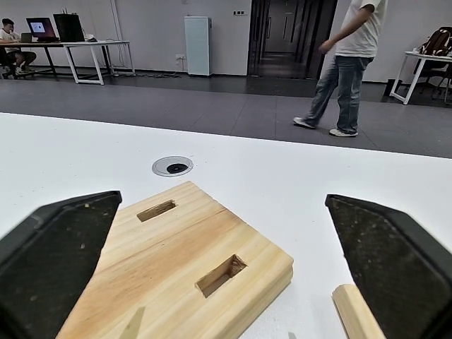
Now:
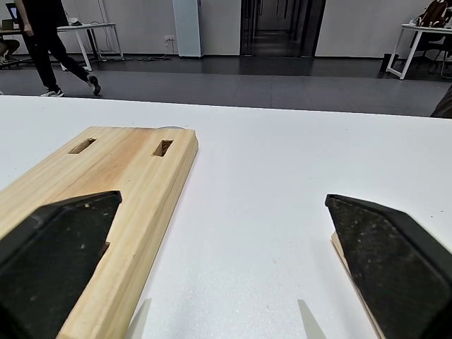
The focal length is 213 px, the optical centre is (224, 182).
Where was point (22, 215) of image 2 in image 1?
hidden
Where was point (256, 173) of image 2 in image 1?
[259, 213]
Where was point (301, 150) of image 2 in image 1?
[304, 189]
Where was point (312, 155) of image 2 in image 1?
[315, 195]
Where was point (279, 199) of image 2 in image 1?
[281, 245]
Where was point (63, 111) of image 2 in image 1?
[75, 135]
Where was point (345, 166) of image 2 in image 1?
hidden
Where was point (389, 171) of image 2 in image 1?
hidden
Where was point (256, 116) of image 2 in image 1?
[261, 148]
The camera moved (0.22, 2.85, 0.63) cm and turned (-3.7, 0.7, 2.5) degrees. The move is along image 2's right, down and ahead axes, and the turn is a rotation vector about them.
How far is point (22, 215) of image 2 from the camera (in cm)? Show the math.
In image 1: hidden, so can't triangulate
Estimated depth ≈ 16.5 cm
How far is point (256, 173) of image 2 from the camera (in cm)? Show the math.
In image 1: (259, 213)
Lens distortion: small
Without the rotation = (259, 213) rotated by (3.7, -0.7, -2.5) degrees = (257, 198)
Shift in y = 198 - 173 = 25 px
Pixels from centre = 198 - 182 = 16 px
Depth = (focal length * move down - pixels from centre * move ahead) / shift = (213 * 2.85 - 16 * 0.63) / 25 = (607.05 - 10.08) / 25 = 596.97 / 25 = 23.9 cm
